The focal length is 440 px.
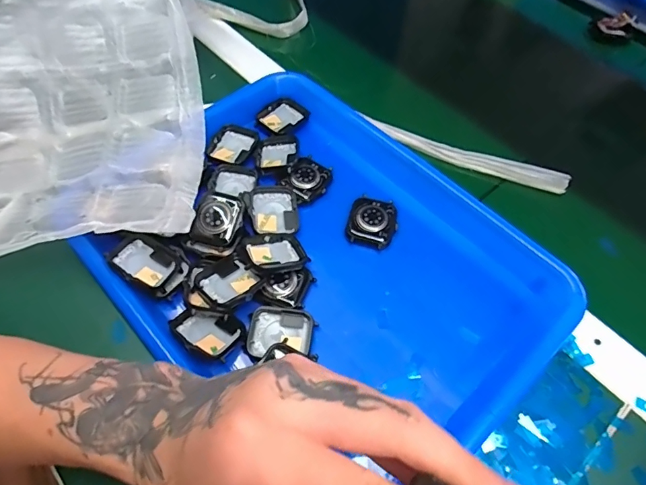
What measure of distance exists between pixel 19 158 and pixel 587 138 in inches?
42.25

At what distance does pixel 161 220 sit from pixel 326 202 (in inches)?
5.26

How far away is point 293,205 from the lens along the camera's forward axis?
36.0cm

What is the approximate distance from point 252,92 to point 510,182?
24.9 cm

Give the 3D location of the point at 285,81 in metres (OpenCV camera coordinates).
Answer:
(-0.035, -0.150, 0.414)

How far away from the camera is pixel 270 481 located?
13.3 cm

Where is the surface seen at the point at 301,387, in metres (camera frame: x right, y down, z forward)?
(-0.008, 0.051, 0.156)

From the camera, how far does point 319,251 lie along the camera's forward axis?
34.5 cm

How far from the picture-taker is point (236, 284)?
318 mm

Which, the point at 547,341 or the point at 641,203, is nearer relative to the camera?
the point at 547,341

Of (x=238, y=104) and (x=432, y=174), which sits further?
(x=238, y=104)

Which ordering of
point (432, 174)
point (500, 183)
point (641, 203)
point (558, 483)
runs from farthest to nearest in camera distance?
point (641, 203) → point (500, 183) → point (432, 174) → point (558, 483)

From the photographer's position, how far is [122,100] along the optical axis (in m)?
0.361

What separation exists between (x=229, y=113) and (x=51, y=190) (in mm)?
158

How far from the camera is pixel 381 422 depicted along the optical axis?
0.148 m

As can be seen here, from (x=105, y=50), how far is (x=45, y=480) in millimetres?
740

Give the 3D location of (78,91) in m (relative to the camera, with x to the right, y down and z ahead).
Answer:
(-0.201, -0.124, 0.364)

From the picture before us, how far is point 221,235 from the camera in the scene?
335mm

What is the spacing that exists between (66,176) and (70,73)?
89 millimetres

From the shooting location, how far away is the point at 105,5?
1.193 ft

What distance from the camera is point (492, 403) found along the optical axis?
0.270 meters

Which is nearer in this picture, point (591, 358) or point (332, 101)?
point (591, 358)

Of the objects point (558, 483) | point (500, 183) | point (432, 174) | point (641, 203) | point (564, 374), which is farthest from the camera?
point (641, 203)
